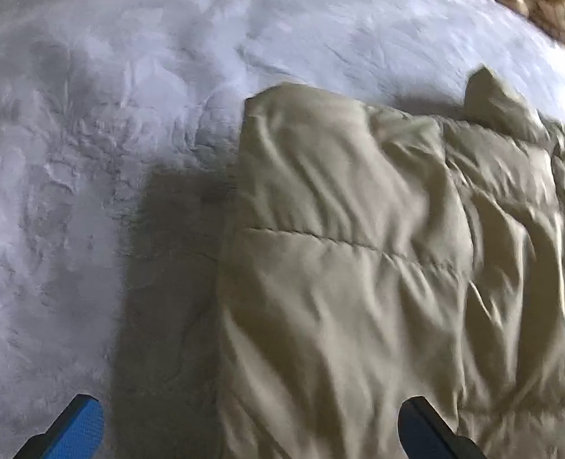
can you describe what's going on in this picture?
a puffy quilted garment in a beige or khaki shade is spread out on a crumpled greyish-lavender cover. it casts a shadow to its left, and two gripper fingertips poke in at the bottom edge. a bit of something brown shows in the top right corner.
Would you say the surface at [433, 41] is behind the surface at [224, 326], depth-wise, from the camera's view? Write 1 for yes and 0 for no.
1
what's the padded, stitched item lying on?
it's lying on a soft, wrinkled fabric surface.
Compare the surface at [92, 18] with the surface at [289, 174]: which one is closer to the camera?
The surface at [289, 174].
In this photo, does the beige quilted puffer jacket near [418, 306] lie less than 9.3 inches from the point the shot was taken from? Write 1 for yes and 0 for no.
1
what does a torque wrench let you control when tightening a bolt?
how much twisting force you apply
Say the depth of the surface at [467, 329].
About 5.0 inches.
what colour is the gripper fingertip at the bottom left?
blue with some black
